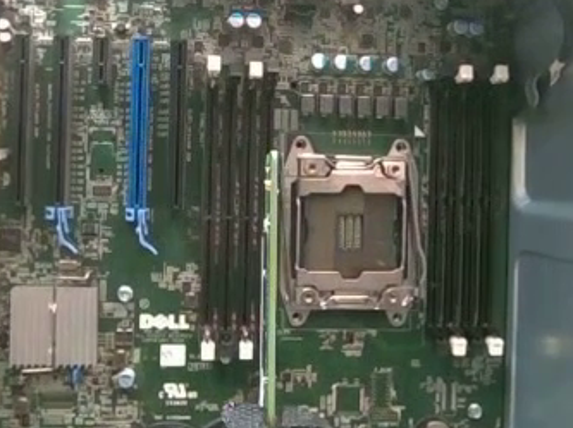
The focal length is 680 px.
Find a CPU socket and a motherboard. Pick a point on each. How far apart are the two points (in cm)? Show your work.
CPU socket: pixel (351, 248), depth ~ 37.0 cm
Motherboard: pixel (222, 167), depth ~ 36.5 cm
Gap in the image plane ~ 8.3 cm
Depth gap = 37.0 - 36.5 = 0.5 cm
Distance = sqrt(gap in the image plane**2 + depth gap**2) = sqrt(8.3**2 + 0.5**2) = 8.3 cm
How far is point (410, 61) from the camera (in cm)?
37.6
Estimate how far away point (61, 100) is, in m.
0.357
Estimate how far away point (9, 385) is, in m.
0.357
